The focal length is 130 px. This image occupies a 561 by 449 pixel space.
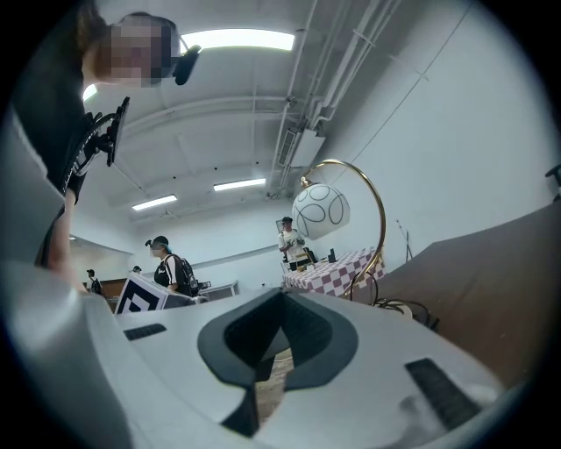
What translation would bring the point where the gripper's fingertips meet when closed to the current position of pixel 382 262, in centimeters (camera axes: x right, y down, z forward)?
(102.8, 35.5, 101.6)

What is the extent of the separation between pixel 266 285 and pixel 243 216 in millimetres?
2121

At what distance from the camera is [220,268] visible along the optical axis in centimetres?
332.4

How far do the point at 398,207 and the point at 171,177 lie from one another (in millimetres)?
4280

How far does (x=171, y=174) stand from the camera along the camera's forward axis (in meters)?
2.341

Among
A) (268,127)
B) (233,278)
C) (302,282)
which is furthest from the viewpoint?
(233,278)

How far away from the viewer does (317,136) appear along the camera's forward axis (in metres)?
2.095

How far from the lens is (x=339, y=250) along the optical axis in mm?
2812

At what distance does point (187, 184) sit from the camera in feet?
9.001

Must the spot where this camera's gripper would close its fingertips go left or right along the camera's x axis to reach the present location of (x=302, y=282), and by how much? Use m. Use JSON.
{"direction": "right", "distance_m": 0.178}

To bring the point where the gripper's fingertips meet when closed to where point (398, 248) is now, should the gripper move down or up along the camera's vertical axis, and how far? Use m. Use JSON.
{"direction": "down", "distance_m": 0.321}

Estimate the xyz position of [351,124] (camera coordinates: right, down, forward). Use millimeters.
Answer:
(1122, -1569, 1690)

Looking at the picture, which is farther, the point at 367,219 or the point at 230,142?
the point at 230,142

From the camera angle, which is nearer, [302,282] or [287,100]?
[302,282]

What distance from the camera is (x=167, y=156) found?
1.945 metres

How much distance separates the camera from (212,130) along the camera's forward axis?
1897mm

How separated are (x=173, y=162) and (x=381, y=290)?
3.453m

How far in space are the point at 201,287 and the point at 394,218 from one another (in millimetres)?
4032

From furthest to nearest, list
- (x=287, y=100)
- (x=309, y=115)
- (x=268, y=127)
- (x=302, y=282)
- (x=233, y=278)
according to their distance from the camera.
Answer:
(x=233, y=278), (x=268, y=127), (x=309, y=115), (x=287, y=100), (x=302, y=282)

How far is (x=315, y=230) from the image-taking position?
24.8 cm

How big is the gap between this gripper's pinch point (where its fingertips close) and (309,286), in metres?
0.948

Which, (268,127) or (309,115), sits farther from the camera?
(268,127)

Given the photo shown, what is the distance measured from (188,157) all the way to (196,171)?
17.78 inches

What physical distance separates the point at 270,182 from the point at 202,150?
5.659ft

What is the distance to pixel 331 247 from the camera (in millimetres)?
3065

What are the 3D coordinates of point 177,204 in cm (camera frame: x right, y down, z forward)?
(-300.7, -51.2, 320.3)

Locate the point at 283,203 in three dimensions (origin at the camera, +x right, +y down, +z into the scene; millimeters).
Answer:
(50, -617, 4318)
